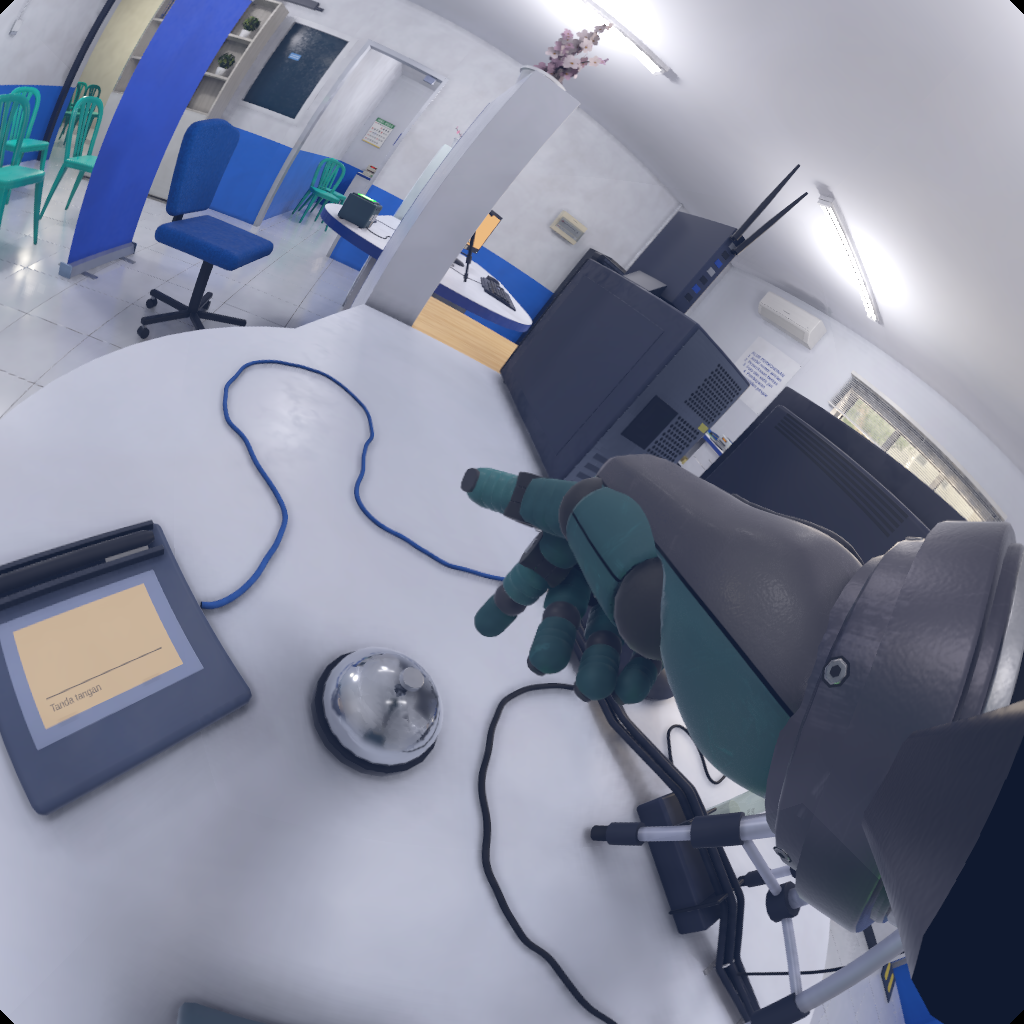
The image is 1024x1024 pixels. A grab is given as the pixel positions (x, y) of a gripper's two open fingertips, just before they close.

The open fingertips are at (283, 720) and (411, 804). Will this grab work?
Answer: No

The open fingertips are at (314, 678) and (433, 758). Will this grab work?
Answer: Yes

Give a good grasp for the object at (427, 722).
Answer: [[341, 650], [425, 763]]

